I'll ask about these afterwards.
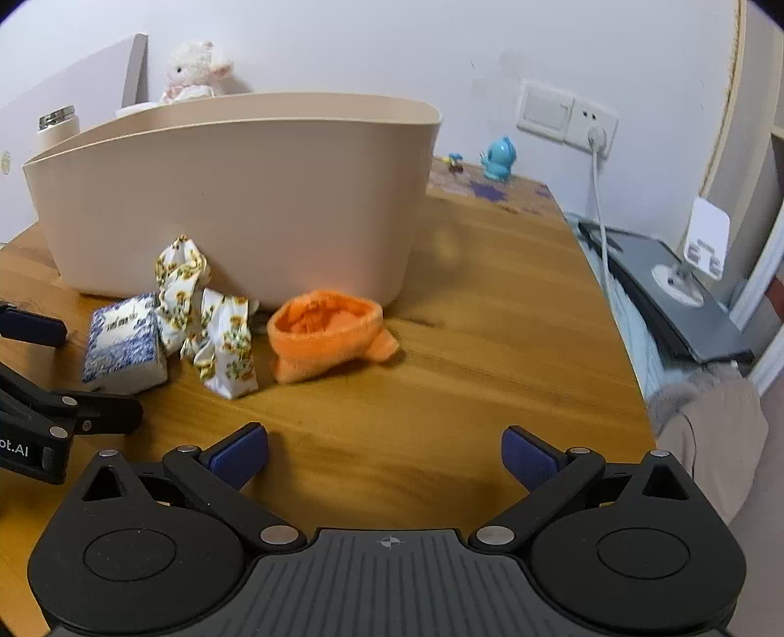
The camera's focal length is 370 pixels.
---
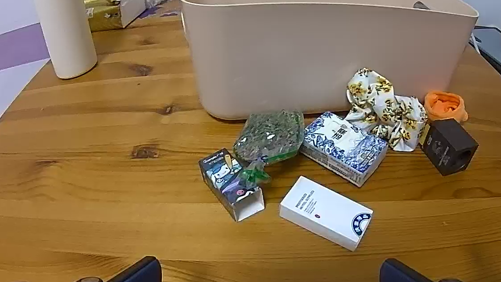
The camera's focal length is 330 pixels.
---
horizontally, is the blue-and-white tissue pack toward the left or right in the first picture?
left

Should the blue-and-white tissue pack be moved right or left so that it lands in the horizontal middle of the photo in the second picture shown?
left

